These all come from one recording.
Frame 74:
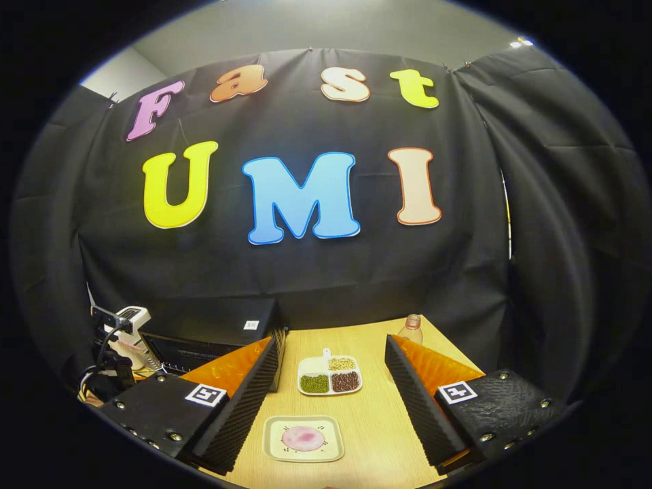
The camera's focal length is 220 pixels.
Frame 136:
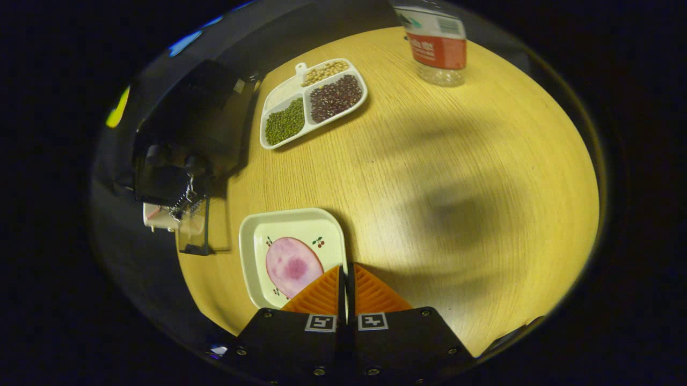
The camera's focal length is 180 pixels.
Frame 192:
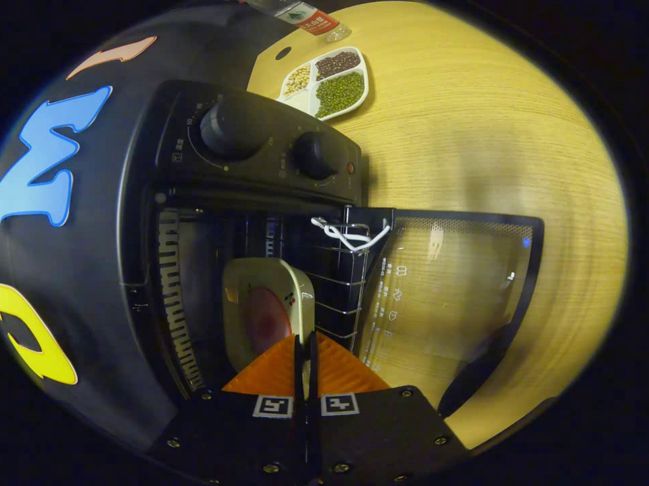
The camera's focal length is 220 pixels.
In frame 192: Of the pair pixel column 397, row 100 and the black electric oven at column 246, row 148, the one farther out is pixel column 397, row 100.
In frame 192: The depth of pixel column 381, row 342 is twenty centimetres.
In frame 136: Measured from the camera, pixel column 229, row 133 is twenty centimetres away.
